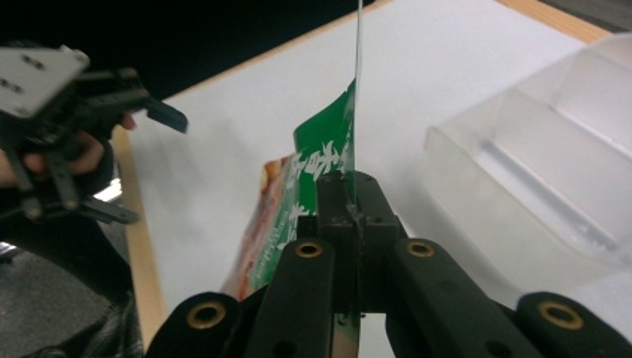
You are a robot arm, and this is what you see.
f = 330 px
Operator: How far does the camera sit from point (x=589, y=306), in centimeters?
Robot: 21.7 cm
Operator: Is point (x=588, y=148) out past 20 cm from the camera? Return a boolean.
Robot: true
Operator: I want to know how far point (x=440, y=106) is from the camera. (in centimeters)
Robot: 34.0 cm
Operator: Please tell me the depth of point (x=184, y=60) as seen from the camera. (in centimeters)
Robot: 108.2 cm
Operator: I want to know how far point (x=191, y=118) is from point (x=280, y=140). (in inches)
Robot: 5.1 in
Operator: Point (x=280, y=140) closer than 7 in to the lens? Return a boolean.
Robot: false
